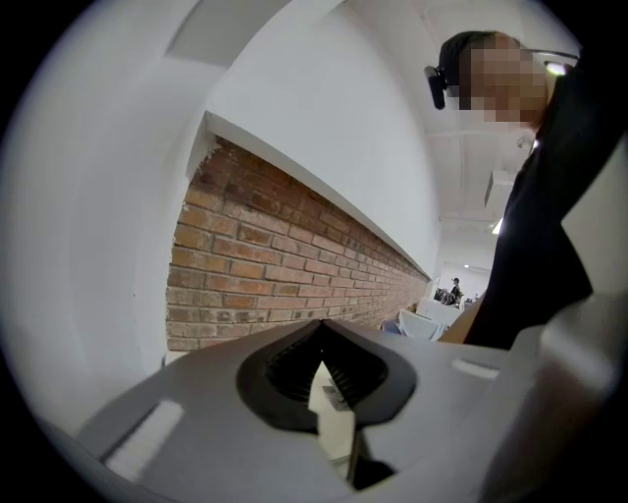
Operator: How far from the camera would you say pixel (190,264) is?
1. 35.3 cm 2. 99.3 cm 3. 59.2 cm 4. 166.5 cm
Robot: 1
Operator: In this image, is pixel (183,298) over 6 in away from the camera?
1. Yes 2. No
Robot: 1
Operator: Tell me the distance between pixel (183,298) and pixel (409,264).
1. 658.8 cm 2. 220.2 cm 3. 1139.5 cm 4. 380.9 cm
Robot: 2
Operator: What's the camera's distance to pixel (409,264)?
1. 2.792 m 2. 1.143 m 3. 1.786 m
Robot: 3
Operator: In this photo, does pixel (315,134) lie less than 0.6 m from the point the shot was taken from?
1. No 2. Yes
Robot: 2
